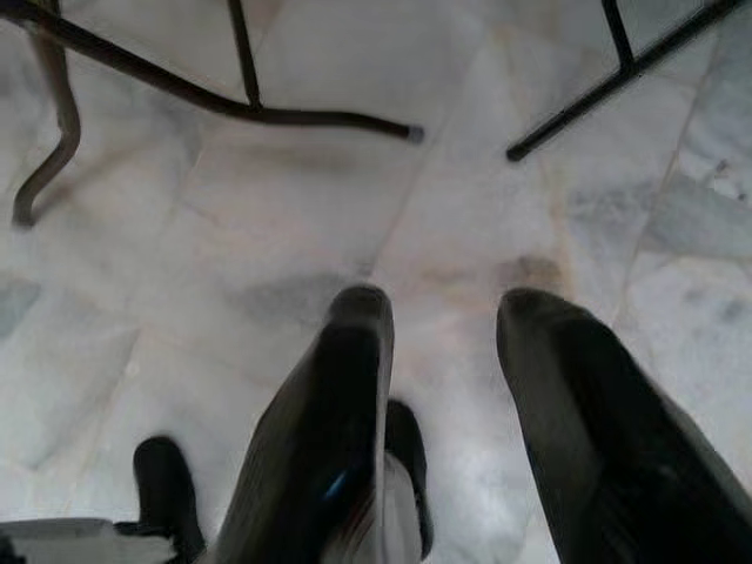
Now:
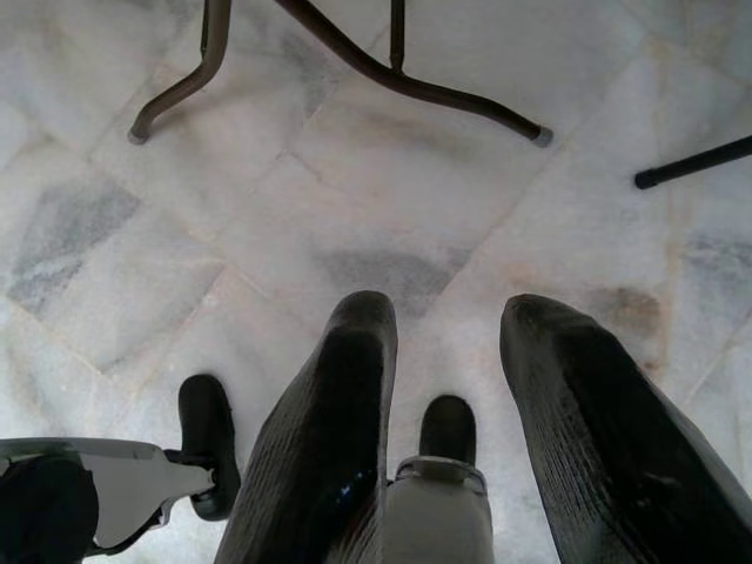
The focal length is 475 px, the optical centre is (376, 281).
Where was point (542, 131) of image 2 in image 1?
[411, 129]
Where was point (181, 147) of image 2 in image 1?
[71, 223]
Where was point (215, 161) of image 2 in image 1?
[109, 229]
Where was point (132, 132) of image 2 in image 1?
[15, 219]
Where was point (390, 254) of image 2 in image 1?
[300, 278]
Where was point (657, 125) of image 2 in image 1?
[515, 101]
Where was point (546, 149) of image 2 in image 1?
[422, 145]
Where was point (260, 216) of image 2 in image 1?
[165, 273]
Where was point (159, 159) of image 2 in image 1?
[50, 240]
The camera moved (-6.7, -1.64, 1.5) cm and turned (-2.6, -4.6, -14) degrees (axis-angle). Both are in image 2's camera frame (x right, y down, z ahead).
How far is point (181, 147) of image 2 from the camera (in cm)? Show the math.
Same point in image 1: (71, 223)
Lens distortion: small
With the camera's turn undone = (71, 223) rotated by (2.6, 4.6, 14) degrees = (144, 139)
Disparity in x = 144 - 181 = -37 px
Pixels from centre = 144 - 376 = -232 px
Depth = (focal length * move right - pixels from centre * move ahead) / disparity = (475 * (-6.7) - (-232) * 1.5) / (-37) = (-3182.5 - (-348)) / (-37) = -2834.5 / (-37) = 76.6 cm
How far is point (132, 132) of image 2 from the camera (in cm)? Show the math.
Same point in image 1: (15, 219)
Lens distortion: small
With the camera's turn undone = (15, 219) rotated by (2.6, 4.6, 14) degrees = (95, 123)
Disparity in x = 95 - 132 = -37 px
Pixels from centre = 95 - 376 = -281 px
Depth = (focal length * move right - pixels from centre * move ahead) / disparity = (475 * (-6.7) - (-281) * 1.5) / (-37) = (-3182.5 - (-421.5)) / (-37) = -2761 / (-37) = 74.6 cm
